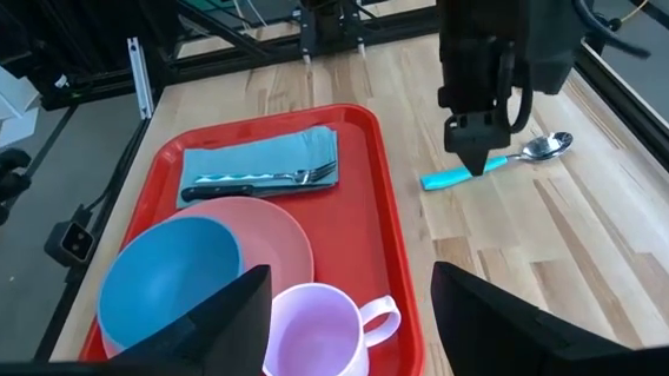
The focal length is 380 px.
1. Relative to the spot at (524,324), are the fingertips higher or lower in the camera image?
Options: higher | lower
higher
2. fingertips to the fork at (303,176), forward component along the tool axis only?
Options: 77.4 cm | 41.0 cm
41.0 cm
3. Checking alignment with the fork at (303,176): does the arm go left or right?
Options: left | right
left
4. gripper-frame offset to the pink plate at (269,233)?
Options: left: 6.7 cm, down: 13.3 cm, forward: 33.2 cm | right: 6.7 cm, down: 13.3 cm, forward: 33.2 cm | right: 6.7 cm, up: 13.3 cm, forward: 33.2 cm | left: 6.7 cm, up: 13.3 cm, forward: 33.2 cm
left: 6.7 cm, down: 13.3 cm, forward: 33.2 cm
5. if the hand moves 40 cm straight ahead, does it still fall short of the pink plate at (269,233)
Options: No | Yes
No
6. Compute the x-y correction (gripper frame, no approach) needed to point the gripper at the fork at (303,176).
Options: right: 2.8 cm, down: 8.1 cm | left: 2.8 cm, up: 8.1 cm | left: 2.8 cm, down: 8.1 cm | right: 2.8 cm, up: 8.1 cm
left: 2.8 cm, down: 8.1 cm
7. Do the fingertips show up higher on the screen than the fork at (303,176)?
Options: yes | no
no
